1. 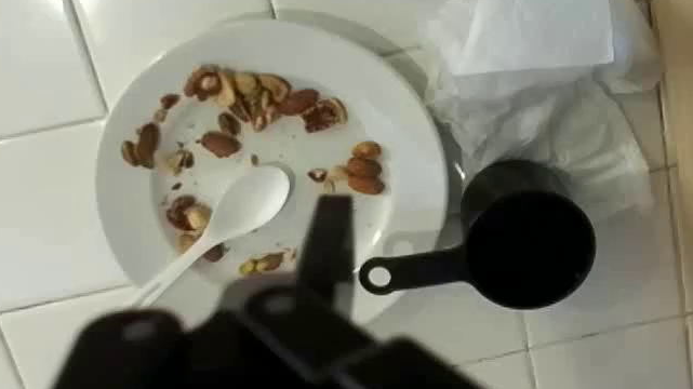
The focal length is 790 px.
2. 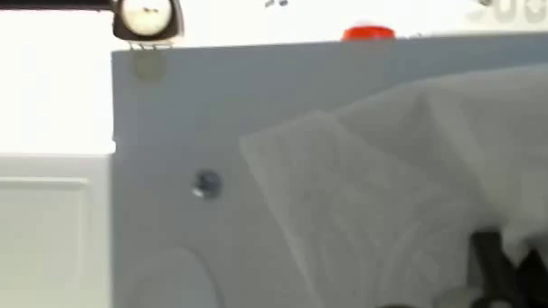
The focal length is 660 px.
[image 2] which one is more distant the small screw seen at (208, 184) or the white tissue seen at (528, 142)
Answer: Ranking the small screw seen at (208, 184) and the white tissue seen at (528, 142) by depth, the farther comes out as the small screw.
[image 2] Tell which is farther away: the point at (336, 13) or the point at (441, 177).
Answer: Given the point at (336, 13) and the point at (441, 177), the farther one from the lens is the point at (336, 13).
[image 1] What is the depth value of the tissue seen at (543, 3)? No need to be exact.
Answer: In camera coordinates, the tissue seen at (543, 3) has a depth of 41cm.
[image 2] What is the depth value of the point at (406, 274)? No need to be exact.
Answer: The camera depth at the point at (406, 274) is 17cm.
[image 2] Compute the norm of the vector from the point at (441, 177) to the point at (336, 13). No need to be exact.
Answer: The 3D distance between the point at (441, 177) and the point at (336, 13) comes to 130cm.
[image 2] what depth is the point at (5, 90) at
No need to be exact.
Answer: The range from the camera to the point at (5, 90) is 211cm.
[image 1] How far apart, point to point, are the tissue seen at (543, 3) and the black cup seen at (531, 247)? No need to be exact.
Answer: Straight-line distance, the tissue seen at (543, 3) to the black cup seen at (531, 247): 14cm.
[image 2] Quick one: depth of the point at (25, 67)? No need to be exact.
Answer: The estimated depth of the point at (25, 67) from the camera is 210cm.
